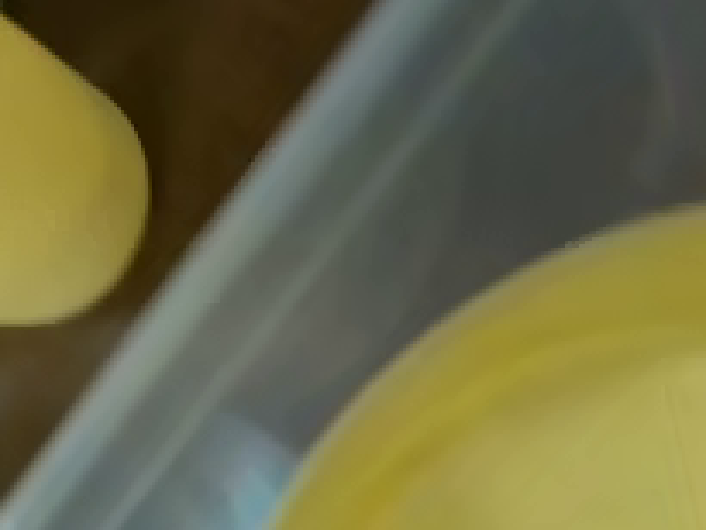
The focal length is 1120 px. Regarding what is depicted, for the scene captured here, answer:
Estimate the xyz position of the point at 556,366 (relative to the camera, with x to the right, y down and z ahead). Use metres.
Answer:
(0.023, 0.012, 0.134)

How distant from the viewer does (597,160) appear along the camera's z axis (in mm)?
215

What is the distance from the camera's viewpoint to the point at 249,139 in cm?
24.8

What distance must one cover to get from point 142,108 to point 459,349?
0.16 metres

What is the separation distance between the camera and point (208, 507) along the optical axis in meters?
0.23

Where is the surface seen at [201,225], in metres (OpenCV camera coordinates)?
(-0.034, -0.009, 0.249)

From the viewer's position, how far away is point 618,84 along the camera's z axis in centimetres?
21.5

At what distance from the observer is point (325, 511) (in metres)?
0.12

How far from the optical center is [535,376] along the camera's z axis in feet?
0.44

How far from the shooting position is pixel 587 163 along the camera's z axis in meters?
0.22

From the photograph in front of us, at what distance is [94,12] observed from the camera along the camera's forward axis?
0.893ft

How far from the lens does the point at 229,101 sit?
0.827 feet

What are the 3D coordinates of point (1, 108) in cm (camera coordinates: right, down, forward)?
(-6.3, -2.8, 19.5)
